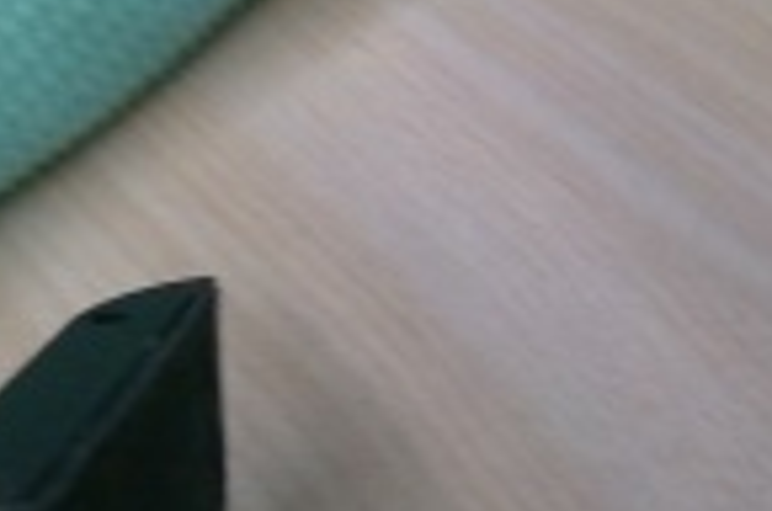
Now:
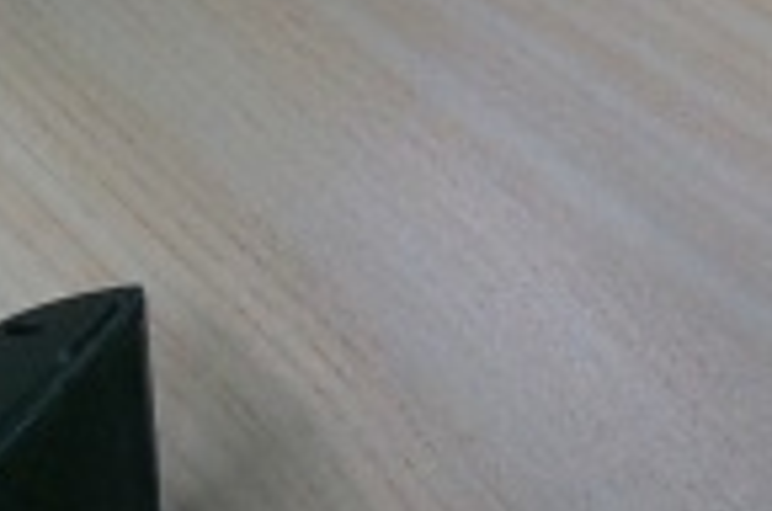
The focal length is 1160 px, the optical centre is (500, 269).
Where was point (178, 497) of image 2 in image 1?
[251, 469]
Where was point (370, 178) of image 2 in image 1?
[429, 170]
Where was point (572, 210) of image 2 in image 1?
[621, 200]
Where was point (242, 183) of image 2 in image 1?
[309, 175]
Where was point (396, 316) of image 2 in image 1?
[455, 301]
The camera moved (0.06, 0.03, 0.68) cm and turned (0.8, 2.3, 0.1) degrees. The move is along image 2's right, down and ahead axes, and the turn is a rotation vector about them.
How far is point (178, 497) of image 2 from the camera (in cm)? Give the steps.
Same point in image 1: (251, 469)
Lens distortion: small
Corrected for the turn = (251, 469) rotated by (-0.8, -2.3, -0.1) degrees = (202, 488)
Shift in x = 202 - 178 = 24 px
Pixels from centre = 202 - 500 = -298 px
Depth = (focal length * move right - pixels from centre * move ahead) / shift = (1160 * 0.06 - (-298) * 0.68) / 24 = (69.6 - (-202.64)) / 24 = 272.24 / 24 = 11.3 cm
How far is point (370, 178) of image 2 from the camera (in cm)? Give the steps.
Same point in image 1: (429, 170)
Lens distortion: small
Corrected for the turn = (429, 170) rotated by (-0.8, -2.3, -0.1) degrees = (382, 186)
Shift in x = 382 - 370 = 12 px
Pixels from centre = 382 - 500 = -118 px
Depth = (focal length * move right - pixels from centre * move ahead) / shift = (1160 * 0.06 - (-118) * 0.68) / 12 = (69.6 - (-80.24)) / 12 = 149.84 / 12 = 12.5 cm
